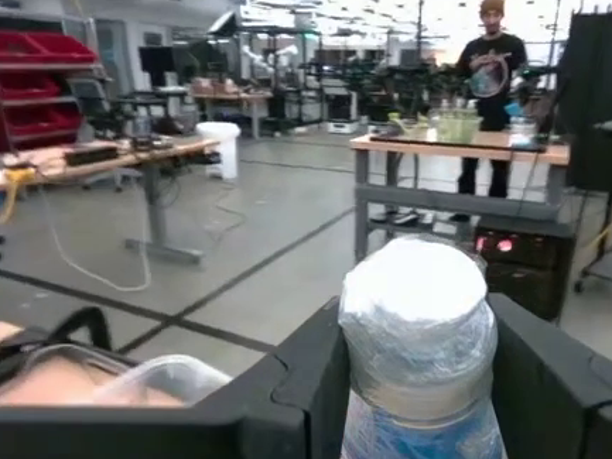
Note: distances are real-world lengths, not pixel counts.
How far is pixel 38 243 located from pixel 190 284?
1407 millimetres

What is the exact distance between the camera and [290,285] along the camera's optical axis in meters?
2.78

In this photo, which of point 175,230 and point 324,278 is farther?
point 175,230

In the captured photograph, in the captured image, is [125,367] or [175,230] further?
[175,230]

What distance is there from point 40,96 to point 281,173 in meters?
2.36

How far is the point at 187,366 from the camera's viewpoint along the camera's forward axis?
17.80 inches

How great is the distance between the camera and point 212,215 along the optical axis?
4021 millimetres

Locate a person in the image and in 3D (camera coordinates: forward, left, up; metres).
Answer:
(486,64), at (2.863, -1.187, 1.087)

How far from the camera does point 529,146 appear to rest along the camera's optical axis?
2.27 m

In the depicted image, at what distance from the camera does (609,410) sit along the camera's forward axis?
0.172 feet

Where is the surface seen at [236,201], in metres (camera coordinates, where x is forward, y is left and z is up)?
(4.387, 0.629, 0.262)

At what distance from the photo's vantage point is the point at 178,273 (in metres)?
3.00

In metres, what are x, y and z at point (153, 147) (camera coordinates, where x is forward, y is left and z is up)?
(2.833, 0.888, 0.483)

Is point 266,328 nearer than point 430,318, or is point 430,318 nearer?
point 430,318

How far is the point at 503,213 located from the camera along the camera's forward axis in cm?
228.0

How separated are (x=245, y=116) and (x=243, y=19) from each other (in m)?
1.21

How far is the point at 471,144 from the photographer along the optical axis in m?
2.38

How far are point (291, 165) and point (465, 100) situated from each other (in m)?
3.12
